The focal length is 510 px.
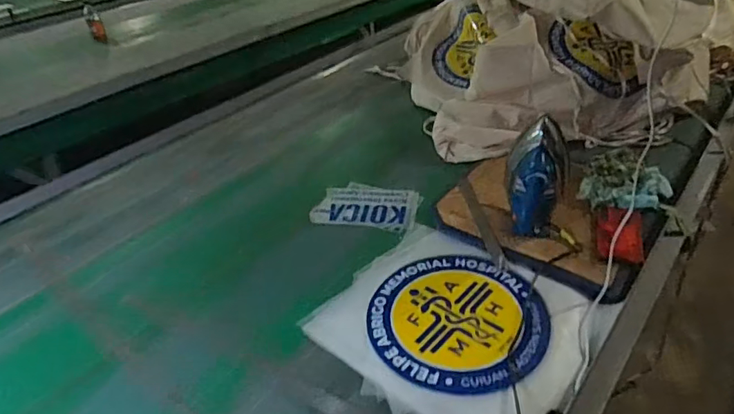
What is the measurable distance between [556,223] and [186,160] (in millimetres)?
1057

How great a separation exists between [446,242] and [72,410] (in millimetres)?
693

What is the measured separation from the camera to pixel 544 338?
820mm

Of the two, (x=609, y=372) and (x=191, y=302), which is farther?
(x=191, y=302)

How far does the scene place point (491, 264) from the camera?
95.4 cm

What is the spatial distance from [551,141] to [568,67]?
1.483 feet

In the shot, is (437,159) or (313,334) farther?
(437,159)

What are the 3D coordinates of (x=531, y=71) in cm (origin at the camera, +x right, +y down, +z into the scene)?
(40.8, -33.4, 127.2)

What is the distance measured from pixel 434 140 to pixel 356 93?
0.53 meters

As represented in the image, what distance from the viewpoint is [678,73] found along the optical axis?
132.6 centimetres

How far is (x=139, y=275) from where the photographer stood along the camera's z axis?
1.04 meters

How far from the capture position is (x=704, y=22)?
4.293 ft

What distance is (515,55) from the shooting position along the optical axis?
4.191 ft

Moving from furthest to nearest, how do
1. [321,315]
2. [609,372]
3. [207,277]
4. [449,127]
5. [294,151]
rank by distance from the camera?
[294,151] → [449,127] → [207,277] → [321,315] → [609,372]

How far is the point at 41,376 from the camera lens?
845 mm

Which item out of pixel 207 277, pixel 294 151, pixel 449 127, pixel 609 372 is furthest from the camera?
pixel 294 151

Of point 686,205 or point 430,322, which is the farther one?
point 686,205

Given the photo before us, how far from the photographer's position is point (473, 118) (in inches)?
52.60

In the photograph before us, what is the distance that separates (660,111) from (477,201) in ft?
1.98

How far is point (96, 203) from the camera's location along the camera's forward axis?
4.584ft

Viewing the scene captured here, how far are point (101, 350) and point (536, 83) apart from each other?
110.8 cm

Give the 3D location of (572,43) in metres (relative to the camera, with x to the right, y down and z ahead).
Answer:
(0.527, -0.419, 1.318)

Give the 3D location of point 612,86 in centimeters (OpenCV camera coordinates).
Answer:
(60.5, -29.8, 126.9)
